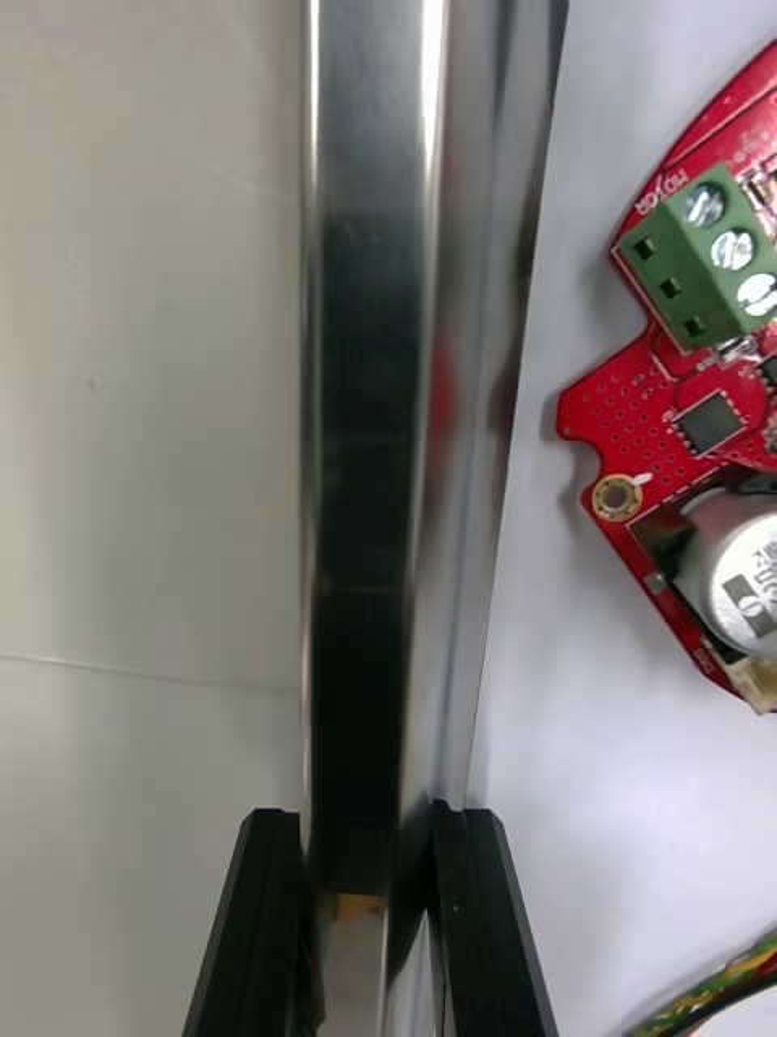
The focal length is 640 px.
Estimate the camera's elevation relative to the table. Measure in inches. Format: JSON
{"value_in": 3.4}

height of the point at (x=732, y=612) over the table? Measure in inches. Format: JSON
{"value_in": 1.0}

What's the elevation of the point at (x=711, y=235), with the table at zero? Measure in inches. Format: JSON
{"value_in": 0.6}

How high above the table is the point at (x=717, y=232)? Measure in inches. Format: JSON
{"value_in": 0.6}

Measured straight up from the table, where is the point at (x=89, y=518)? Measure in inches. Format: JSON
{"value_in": 0.0}

